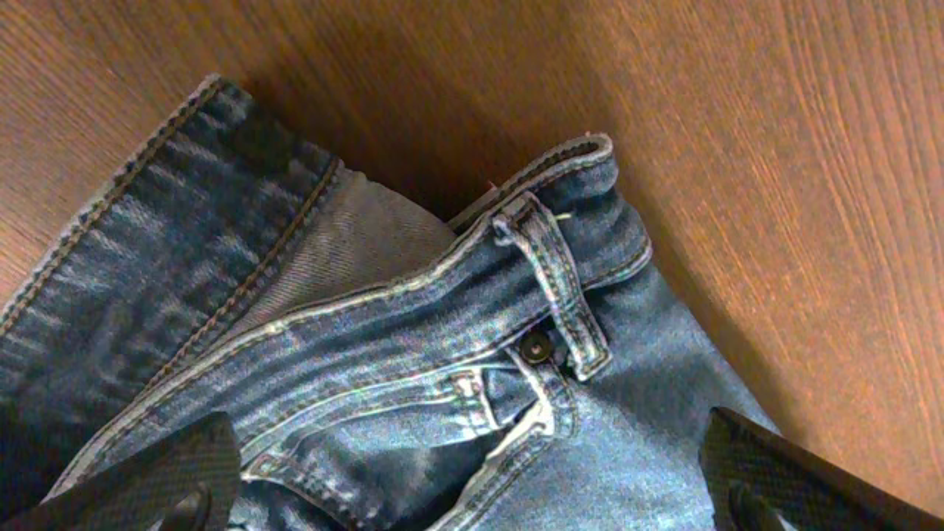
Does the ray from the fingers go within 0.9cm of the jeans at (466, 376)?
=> no
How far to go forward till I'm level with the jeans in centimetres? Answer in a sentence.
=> Only counting the approach direction, the jeans are forward of the fingertip plane by 4.3cm.
